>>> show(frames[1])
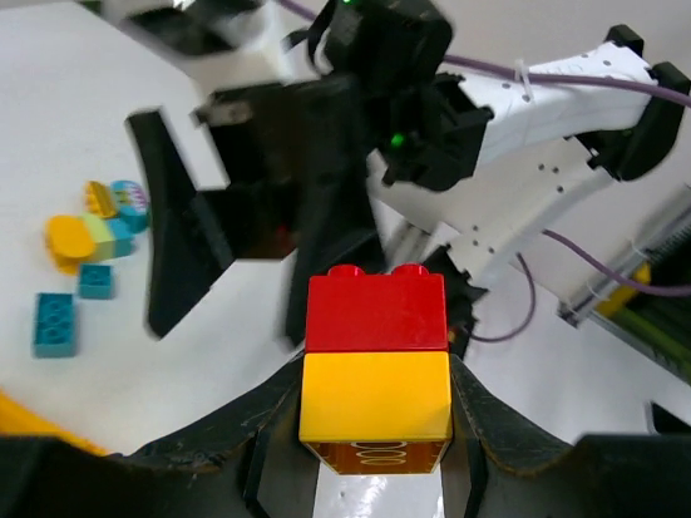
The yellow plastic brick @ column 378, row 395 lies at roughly 10.5cm from the camera.
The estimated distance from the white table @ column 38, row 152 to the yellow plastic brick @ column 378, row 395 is 70.8cm.
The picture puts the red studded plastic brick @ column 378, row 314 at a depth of 11.4cm.
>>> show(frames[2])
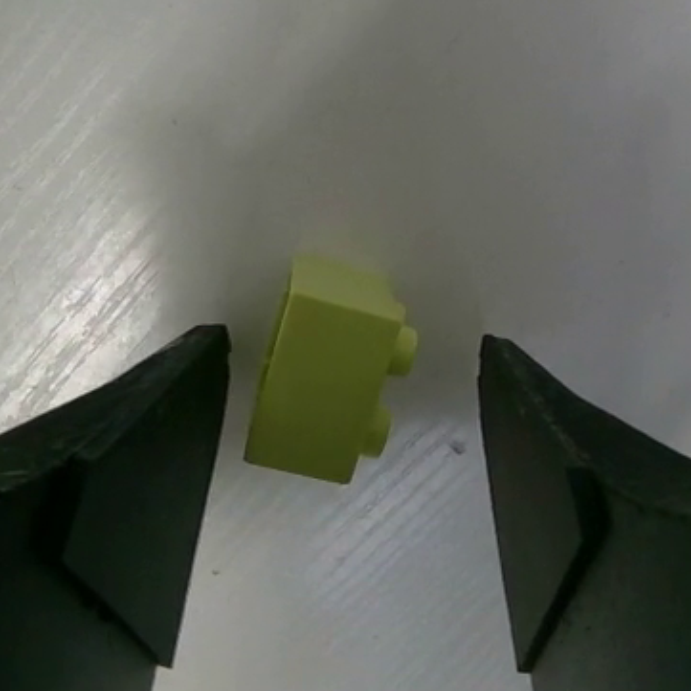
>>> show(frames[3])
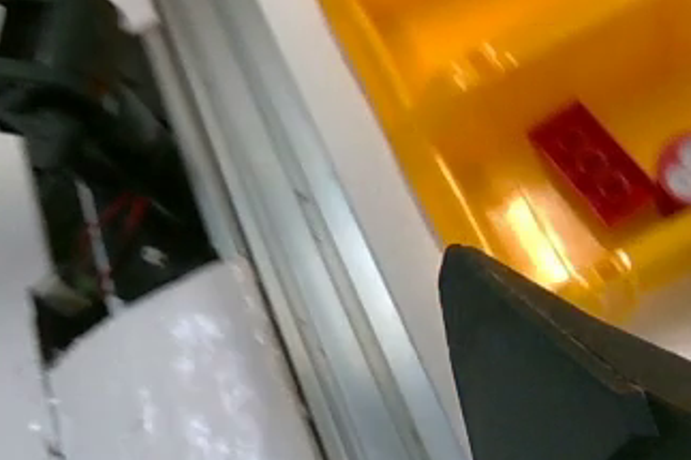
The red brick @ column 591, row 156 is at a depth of 41.7cm.
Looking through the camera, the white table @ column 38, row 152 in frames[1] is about 60.9cm away.
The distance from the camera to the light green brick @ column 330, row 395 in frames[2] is 12.6cm.
